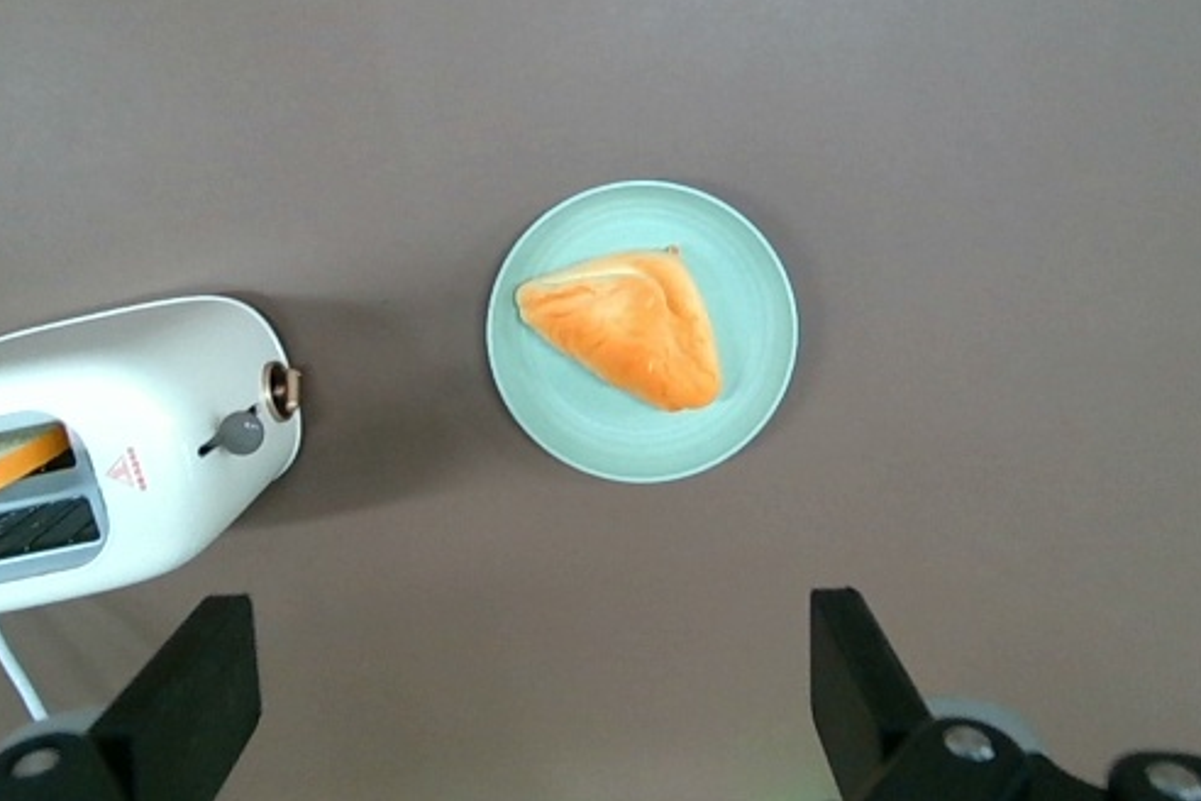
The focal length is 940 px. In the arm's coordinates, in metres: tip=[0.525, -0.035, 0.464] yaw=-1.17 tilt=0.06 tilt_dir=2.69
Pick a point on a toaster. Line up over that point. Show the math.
Toaster: at (45, 487)
Where the gripper would land: (619, 226)
Error right in the picture ~ -0.299 m
Error up in the picture ~ -0.114 m
Picture right, in the arm's axes = (cos(yaw), sin(yaw)) = (cos(-1.17), sin(-1.17)) = (0.390, -0.921)
Picture up, in the arm's axes = (-sin(yaw), cos(yaw)) = (0.921, 0.390)
Move = error right * picture right + error up * picture up = -0.299 * (0.390, -0.921) + (-0.114) * (0.921, 0.390) = (-0.222, 0.231) m
Target = tip + move = (0.525, -0.035) + (-0.222, 0.231) = (0.303, 0.196) m
Length of the move = sqrt((-0.222)**2 + 0.231**2) = 0.320 m
Lined up before the move (within 0.02 m)? 0.320 >= 0.02, so no
